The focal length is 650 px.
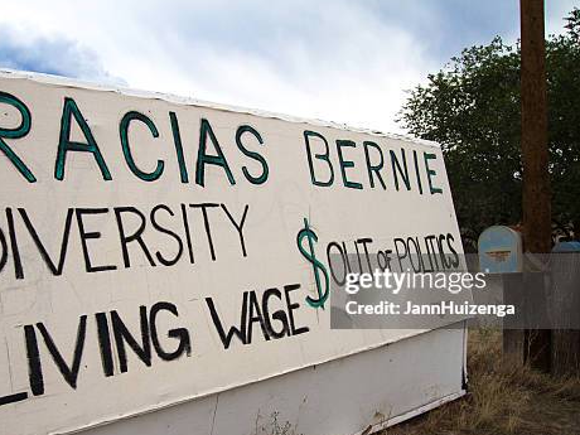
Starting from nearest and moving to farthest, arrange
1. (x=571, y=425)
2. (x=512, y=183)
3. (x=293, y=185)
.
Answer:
(x=293, y=185)
(x=571, y=425)
(x=512, y=183)

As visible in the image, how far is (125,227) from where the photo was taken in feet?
11.2

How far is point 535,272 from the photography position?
778 cm

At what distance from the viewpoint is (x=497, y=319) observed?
36.0 ft

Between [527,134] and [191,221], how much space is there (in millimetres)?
5349

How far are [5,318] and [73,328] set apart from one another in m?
0.34

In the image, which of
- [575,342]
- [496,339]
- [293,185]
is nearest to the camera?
[293,185]

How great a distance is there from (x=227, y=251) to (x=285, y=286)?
22.0 inches

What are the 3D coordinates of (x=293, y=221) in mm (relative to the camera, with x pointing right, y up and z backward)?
(21, -26, -4541)

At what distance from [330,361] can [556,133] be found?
644 inches

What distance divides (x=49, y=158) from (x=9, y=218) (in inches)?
15.1

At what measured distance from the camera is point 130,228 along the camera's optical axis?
3.43 metres

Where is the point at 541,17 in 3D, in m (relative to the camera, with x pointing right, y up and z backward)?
(2.94, 2.35, -7.80)

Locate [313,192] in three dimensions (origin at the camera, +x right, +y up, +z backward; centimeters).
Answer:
(17, 18, -480)

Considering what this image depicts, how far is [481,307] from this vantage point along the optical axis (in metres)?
7.92

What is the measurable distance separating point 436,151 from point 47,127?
4339 millimetres

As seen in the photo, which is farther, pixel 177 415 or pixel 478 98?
pixel 478 98

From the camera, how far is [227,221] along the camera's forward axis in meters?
4.03

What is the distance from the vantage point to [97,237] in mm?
3275

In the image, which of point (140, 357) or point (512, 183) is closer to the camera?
point (140, 357)

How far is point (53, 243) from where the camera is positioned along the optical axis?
3096 millimetres

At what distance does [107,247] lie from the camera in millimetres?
3304
